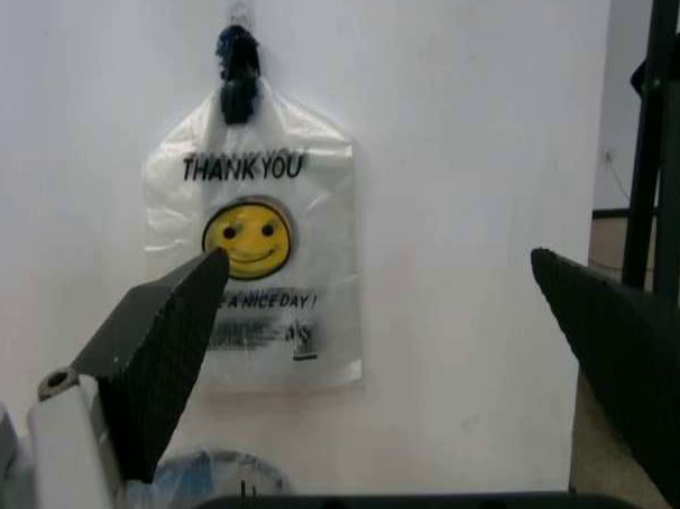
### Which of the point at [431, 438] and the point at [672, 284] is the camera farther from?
Of the point at [431, 438] and the point at [672, 284], the more remote from the camera is the point at [672, 284].

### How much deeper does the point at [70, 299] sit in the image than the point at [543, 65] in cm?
The extra depth of the point at [70, 299] over the point at [543, 65] is 8.0 centimetres.

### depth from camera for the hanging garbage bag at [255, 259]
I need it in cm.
Along the camera's viewing axis, the hanging garbage bag at [255, 259] is 54.7 centimetres out.

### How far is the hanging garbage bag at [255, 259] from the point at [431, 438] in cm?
distance from the hanging garbage bag at [255, 259] to the point at [431, 438] is roughly 37.1 centimetres

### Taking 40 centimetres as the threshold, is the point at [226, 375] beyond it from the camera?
Yep.

